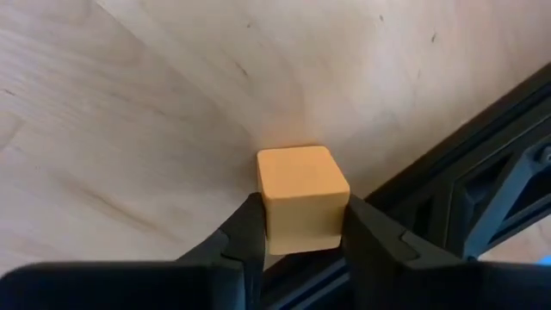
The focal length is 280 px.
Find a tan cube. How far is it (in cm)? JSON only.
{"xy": [303, 184], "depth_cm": 9.4}
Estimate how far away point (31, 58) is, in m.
0.081
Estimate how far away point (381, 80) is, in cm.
10.4
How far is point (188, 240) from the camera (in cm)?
13.4
